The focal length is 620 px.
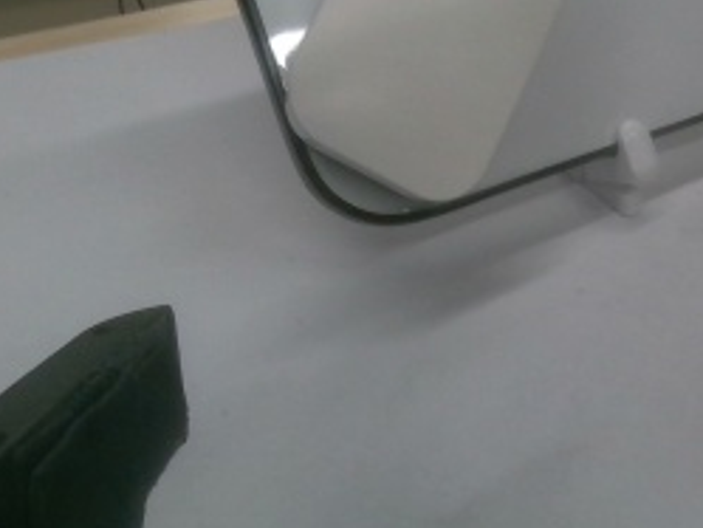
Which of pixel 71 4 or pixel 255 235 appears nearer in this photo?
pixel 255 235

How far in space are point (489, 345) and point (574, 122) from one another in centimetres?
8.6

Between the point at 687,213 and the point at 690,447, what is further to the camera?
the point at 687,213

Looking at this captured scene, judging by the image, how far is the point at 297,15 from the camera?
0.608 feet

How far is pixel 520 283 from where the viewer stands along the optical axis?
0.686 ft

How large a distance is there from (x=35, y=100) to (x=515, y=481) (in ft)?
0.974

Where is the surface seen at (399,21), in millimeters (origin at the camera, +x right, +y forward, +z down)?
(14, 175, -68)

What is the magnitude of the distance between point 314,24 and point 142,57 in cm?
20.9

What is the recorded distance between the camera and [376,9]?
175mm

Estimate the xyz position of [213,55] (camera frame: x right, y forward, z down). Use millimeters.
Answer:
(-75, 347, -114)

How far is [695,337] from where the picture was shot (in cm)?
18.7

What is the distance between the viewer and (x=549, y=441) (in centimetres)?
16.6

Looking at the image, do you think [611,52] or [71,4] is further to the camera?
[71,4]

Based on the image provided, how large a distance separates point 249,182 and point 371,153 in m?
0.095

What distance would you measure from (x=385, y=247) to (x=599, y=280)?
7.7cm

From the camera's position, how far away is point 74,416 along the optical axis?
0.221ft

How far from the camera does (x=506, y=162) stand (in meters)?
0.206

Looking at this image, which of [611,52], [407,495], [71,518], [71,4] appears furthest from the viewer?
[71,4]

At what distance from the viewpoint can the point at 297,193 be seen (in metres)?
0.255

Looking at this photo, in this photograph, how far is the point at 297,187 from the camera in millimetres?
258

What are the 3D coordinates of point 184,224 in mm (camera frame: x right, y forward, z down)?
(-64, 247, -15)

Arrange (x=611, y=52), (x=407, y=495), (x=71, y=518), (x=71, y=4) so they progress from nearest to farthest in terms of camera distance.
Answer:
1. (x=71, y=518)
2. (x=407, y=495)
3. (x=611, y=52)
4. (x=71, y=4)

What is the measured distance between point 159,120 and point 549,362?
217 mm
